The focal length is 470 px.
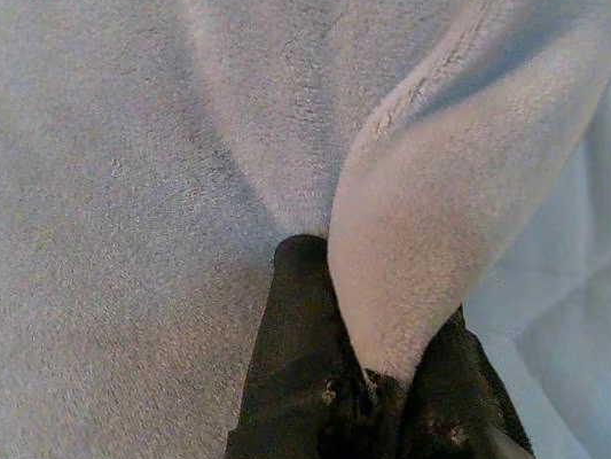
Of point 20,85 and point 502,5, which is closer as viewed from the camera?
point 502,5

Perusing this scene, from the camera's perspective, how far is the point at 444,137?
0.064 meters

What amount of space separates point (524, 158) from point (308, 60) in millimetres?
39

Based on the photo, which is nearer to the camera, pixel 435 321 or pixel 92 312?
pixel 435 321

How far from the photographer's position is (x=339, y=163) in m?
0.082

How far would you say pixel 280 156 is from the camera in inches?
3.48

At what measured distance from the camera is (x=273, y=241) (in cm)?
9.4

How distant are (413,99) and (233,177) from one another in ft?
0.135

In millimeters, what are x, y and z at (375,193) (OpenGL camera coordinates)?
(10, 5, -66)

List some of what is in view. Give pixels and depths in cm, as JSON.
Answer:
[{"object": "pillow", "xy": [425, 222], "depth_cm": 6.2}]

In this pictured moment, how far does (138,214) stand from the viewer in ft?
0.319

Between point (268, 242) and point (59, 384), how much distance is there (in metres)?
0.048

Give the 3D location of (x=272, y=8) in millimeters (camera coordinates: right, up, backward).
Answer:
(-6, 38, -80)

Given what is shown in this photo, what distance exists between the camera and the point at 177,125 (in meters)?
0.095

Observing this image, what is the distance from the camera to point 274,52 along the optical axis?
0.270 feet

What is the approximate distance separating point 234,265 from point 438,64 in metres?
0.054

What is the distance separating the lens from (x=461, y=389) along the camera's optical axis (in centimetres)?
5.7
